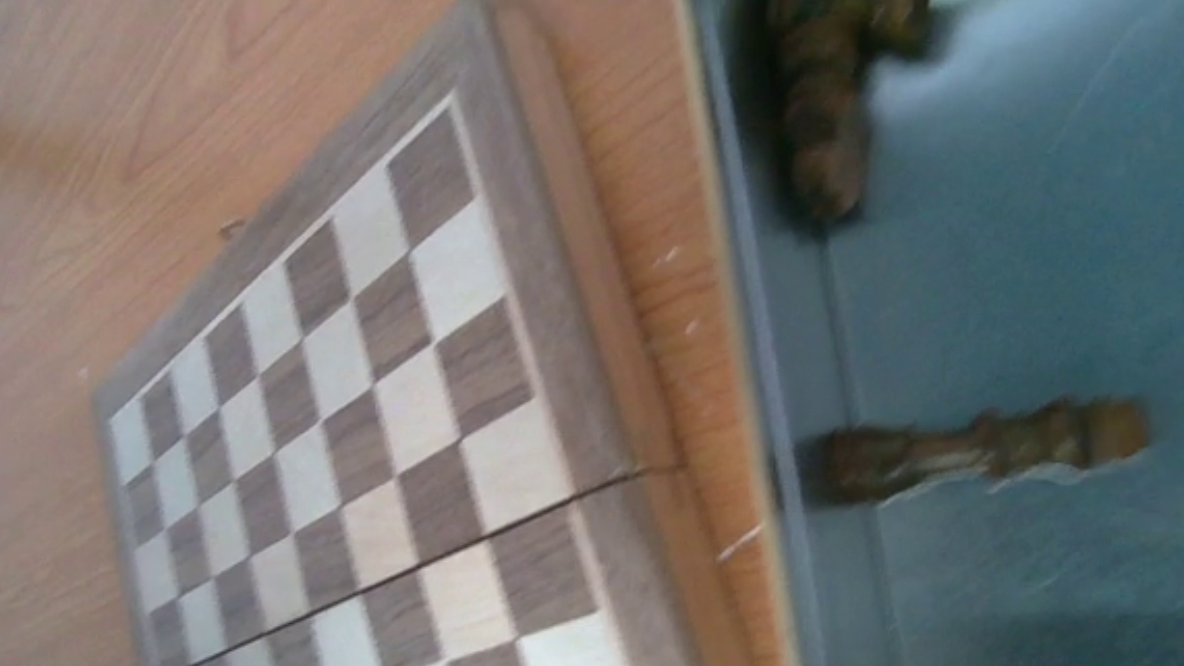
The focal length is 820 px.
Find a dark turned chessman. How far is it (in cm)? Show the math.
Position in the image: (878, 463)
Opposite edges: (983, 416), (991, 476)
Apparent size = √((991 − 983)² + (476 − 416)²) = 61 px
True size ≈ 1.1 cm
Distance = focal length × true size / apparent size = 820 × 1.1 / 61 = 14.8 cm
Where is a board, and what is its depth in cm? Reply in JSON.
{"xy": [384, 478], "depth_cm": 24.9}
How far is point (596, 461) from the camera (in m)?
0.199
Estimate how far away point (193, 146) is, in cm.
36.5
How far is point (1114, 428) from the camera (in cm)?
13.9
